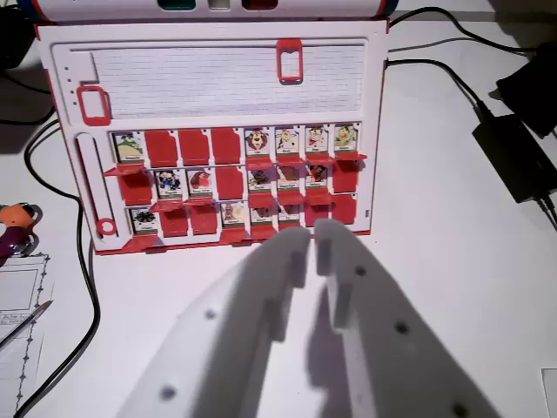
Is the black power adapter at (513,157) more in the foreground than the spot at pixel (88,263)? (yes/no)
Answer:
No
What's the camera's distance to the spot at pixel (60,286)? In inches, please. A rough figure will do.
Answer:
~13 in
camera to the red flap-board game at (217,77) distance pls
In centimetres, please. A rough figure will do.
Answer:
~28 cm
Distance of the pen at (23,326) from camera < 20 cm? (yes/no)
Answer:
No
